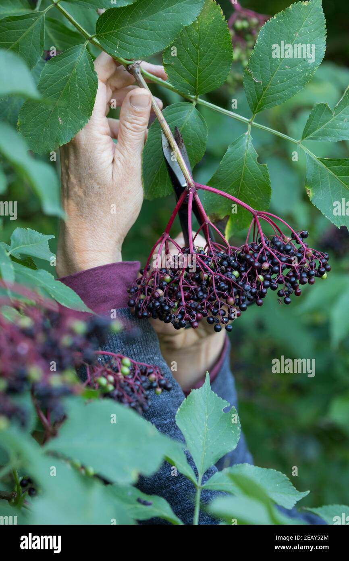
1. How much jaw opening does the green leaf seen at (110, 441) require? Give it in inches.
1.8 in
2. ok so the green leaf seen at (110, 441) and the pruning shears, which one is further away from the camera in this shot
The pruning shears is deeper.
